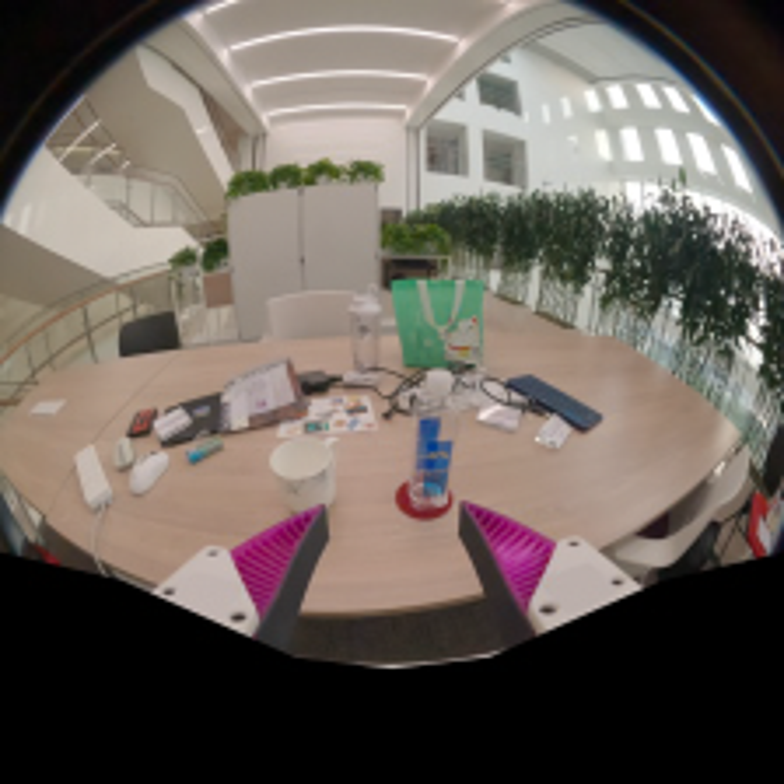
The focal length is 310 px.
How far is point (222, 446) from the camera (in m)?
0.54
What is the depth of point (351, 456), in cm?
54.2
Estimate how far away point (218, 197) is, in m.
4.92
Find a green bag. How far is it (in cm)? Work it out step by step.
Location: (439, 323)
Opposite edges: (397, 323), (481, 323)
Apparent span = 481 - 397 = 84 px
True span: about 23.8 cm
Distance = focal length * true span / apparent span = 310 * 23.8 / 84 = 87.8 cm
